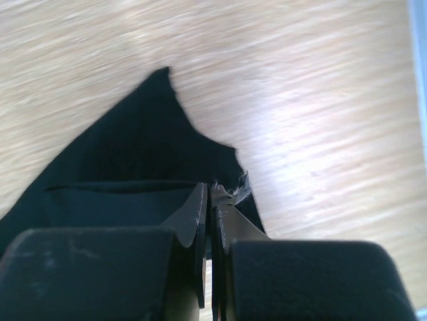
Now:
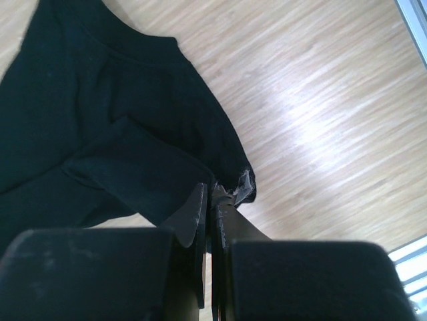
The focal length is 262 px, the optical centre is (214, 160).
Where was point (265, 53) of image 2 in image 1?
[326, 161]
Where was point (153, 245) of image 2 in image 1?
on the gripper
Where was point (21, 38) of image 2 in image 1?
[117, 89]
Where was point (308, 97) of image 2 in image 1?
[346, 201]
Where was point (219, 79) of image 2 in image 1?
[284, 171]
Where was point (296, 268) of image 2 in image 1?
on the gripper
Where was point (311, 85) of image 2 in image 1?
[350, 193]
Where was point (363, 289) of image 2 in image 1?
on the gripper
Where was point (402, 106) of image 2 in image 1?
[408, 222]
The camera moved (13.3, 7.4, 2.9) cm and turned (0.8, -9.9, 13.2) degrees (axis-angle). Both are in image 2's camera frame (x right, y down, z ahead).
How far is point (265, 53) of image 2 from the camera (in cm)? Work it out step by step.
Match in image 1: (326, 161)
Lens distortion: small
Corrected for the turn = (326, 161) rotated by (-0.8, 9.9, -13.2) degrees = (381, 131)
Parallax in x = 381 − 265 = 116 px
Pixels from centre = 381 − 214 = 167 px
Depth = (focal length × move right − pixels from centre × move ahead) ÷ parallax = (262 × 13.3 − 167 × 2.9) ÷ 116 = (3484.6 − 484.3) ÷ 116 = 3000.3 ÷ 116 = 25.9 cm
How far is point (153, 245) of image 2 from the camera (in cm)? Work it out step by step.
Match in image 1: it moves with the camera, so can't triangulate
Estimated depth ≈ 4.1 cm
